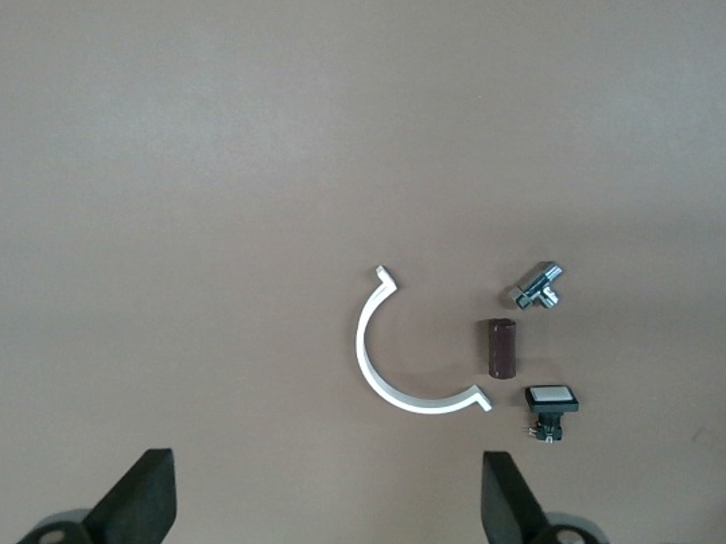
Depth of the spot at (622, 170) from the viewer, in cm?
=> approx. 54.0 cm
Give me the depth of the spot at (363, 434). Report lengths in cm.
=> approx. 61.5 cm
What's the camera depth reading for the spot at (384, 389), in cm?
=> approx. 57.9 cm
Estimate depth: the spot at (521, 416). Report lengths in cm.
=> approx. 59.9 cm
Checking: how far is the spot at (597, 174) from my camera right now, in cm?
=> approx. 54.3 cm
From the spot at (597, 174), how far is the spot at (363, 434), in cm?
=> approx. 38.8 cm
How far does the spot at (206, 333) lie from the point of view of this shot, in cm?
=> approx. 60.1 cm
